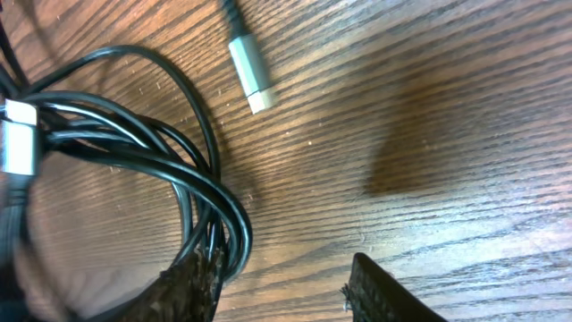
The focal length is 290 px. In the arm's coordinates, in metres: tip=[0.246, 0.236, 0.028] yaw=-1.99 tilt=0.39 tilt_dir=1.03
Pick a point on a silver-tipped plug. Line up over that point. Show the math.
Silver-tipped plug: at (248, 76)
Where the gripper would land: (317, 208)
Offset right in the picture ≈ -0.030 m
Offset up in the picture ≈ 0.055 m
Picture right, in the arm's axes = (cos(yaw), sin(yaw)) = (cos(-1.99), sin(-1.99)) = (-0.407, -0.913)
Picture up, in the arm's axes = (-sin(yaw), cos(yaw)) = (0.913, -0.407)
Move = offset right × picture right + offset up × picture up = -0.030 × (-0.407, -0.913) + 0.055 × (0.913, -0.407) = (0.062, 0.005) m
Goal = tip + move = (0.246, 0.236) + (0.062, 0.005) = (0.308, 0.241) m
Distance to move = √(0.062² + 0.005²) = 0.062 m
Lined up to begin with (within 0.02 m)? 0.062 ≥ 0.02, so no
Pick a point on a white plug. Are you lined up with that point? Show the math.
White plug: at (16, 134)
Where the gripper would land: (317, 208)
Offset right in the picture ≈ -0.106 m
Offset up in the picture ≈ 0.035 m
Picture right, in the arm's axes = (cos(yaw), sin(yaw)) = (cos(-1.99), sin(-1.99)) = (-0.407, -0.913)
Picture up, in the arm's axes = (-sin(yaw), cos(yaw)) = (0.913, -0.407)
Move = offset right × picture right + offset up × picture up = -0.106 × (-0.407, -0.913) + 0.035 × (0.913, -0.407) = (0.075, 0.083) m
Goal = tip + move = (0.246, 0.236) + (0.075, 0.083) = (0.321, 0.319) m
Distance to move = √(0.075² + 0.083²) = 0.112 m
Lined up (within 0.02 m)? 0.112 ≥ 0.02, so no
